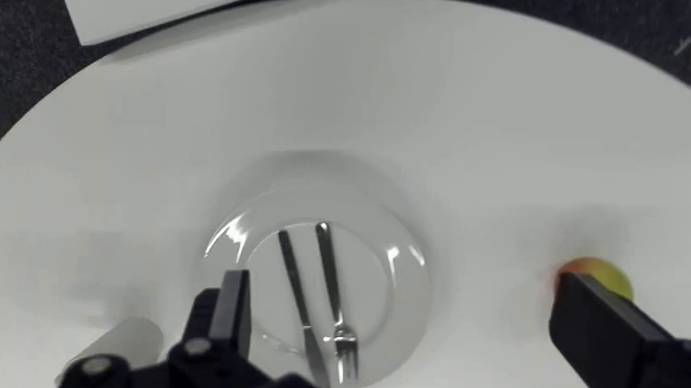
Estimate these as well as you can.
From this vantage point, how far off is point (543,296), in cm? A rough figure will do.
60 centimeters.
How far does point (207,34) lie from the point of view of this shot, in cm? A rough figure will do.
55 centimeters.
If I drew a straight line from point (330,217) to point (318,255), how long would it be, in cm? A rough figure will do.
5 centimeters.
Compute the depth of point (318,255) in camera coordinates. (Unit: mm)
599 millimeters.
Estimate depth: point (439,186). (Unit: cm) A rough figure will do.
58 centimeters.
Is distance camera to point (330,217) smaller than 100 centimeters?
Yes.
